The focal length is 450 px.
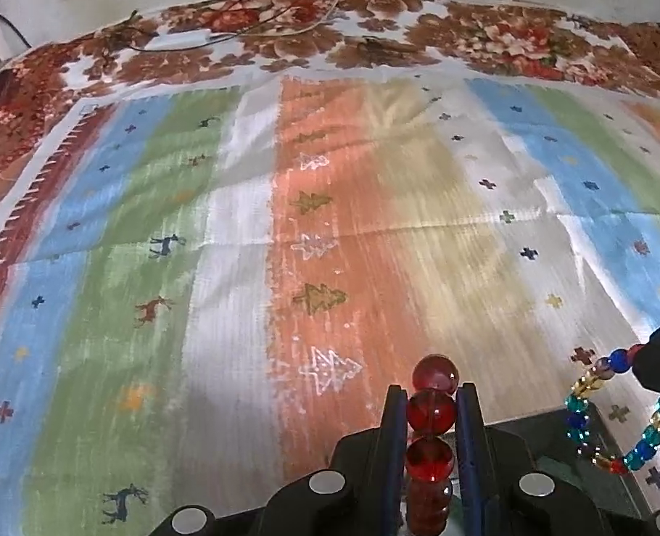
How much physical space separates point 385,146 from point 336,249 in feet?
0.64

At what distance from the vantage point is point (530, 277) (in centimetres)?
35.8

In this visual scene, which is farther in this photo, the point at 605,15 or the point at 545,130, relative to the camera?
the point at 605,15

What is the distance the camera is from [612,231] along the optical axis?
1.321 feet

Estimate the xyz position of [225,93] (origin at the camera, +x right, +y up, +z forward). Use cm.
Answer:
(-17.7, 27.4, 66.3)

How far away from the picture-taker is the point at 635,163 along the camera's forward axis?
0.52 meters

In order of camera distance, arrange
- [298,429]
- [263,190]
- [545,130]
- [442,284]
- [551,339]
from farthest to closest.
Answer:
[545,130], [263,190], [442,284], [551,339], [298,429]

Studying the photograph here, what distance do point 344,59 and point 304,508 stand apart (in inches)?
32.26

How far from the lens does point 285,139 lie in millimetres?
544

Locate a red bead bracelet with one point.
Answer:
(431, 452)

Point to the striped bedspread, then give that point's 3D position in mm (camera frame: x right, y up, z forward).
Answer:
(349,247), at (17, 18, 398)

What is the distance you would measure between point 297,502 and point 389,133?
53.8 centimetres

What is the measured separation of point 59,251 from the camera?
0.41 m

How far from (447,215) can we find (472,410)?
347mm

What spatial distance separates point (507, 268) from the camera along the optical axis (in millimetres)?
369

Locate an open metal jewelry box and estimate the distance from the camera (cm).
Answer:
(575, 452), 20.5 cm

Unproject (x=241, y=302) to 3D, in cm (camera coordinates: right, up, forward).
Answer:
(-7.1, -2.6, 35.1)

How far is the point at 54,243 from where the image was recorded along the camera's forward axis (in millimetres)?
418

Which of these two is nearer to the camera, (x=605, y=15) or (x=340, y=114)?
(x=340, y=114)

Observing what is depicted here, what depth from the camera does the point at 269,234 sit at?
41.3cm
